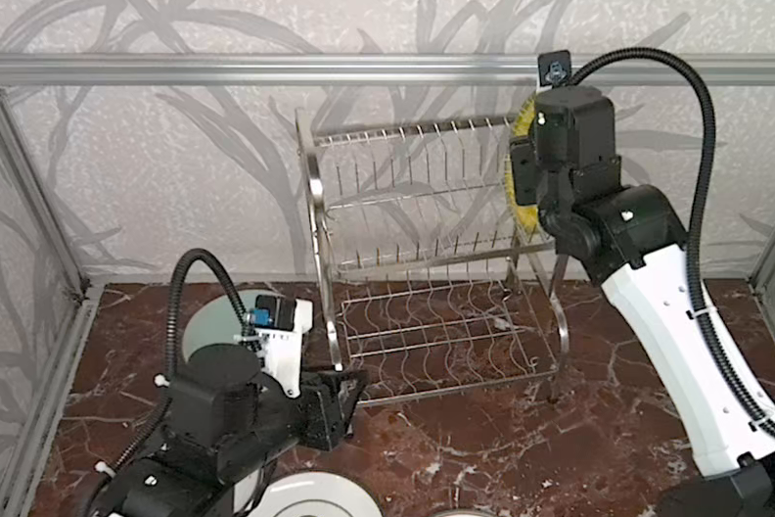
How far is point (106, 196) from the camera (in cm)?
114.9
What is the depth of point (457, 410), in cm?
107.6
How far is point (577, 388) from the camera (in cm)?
109.9
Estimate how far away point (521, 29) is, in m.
0.95
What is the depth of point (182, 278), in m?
0.56
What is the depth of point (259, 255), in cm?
125.4
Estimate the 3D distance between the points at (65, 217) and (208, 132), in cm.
30.2
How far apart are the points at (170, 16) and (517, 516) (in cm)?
79.5
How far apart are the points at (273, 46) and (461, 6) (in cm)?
25.4
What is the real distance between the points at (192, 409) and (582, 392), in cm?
70.4
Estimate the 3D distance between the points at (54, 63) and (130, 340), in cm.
42.3
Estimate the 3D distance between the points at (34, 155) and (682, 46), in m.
0.94
